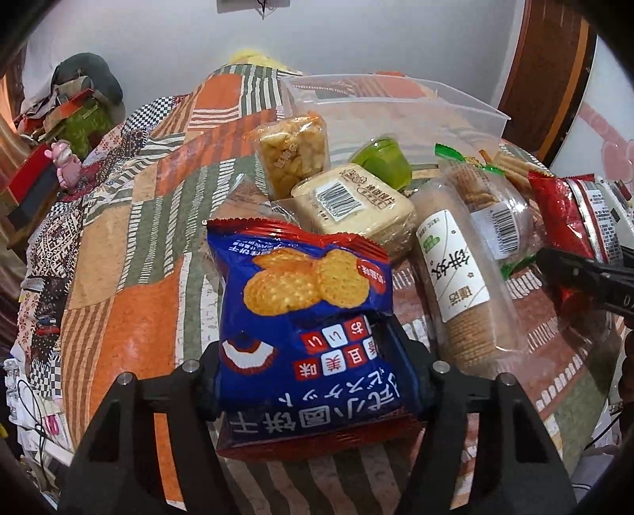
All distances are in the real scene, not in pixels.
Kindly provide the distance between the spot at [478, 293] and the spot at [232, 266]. 10.0 centimetres
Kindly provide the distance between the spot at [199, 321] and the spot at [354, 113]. 19.3 centimetres
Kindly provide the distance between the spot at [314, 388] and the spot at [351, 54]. 174.4 centimetres
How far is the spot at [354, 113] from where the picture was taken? 17.5 centimetres
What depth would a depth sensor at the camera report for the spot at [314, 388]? 6.9 centimetres
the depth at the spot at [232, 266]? 8.5 centimetres
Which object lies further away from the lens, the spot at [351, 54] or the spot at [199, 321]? The spot at [351, 54]
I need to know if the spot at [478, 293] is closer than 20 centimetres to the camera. Yes
